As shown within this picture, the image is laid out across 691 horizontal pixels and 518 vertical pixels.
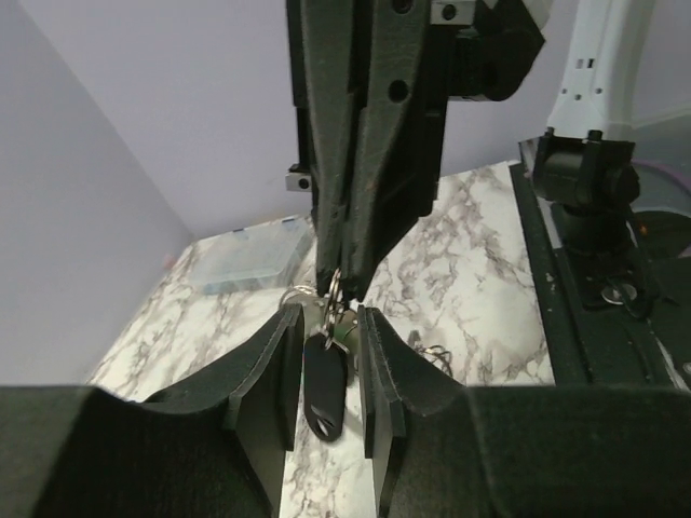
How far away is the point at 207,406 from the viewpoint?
2.47 inches

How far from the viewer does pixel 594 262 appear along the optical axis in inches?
18.52

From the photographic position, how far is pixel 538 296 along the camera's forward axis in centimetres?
48.1

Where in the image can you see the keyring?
[312, 291]

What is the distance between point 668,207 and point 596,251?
0.120 metres

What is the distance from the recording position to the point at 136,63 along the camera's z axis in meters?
0.762

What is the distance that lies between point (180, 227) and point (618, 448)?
104.4cm

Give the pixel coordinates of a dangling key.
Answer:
(324,383)

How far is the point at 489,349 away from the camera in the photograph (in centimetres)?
44.5

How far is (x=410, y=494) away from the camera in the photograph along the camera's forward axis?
0.057m

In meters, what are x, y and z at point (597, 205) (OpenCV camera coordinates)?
(0.244, -0.058, 0.412)

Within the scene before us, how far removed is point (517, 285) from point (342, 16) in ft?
1.347

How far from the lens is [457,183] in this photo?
2.388 feet

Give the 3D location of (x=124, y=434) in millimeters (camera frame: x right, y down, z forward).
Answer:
(-22, 16, 40)

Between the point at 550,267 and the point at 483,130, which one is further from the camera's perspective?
the point at 483,130

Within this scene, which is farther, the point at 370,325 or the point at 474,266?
the point at 474,266

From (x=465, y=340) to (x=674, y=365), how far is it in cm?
18.5

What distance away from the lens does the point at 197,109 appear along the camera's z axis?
2.628 ft

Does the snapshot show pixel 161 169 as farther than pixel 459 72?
Yes
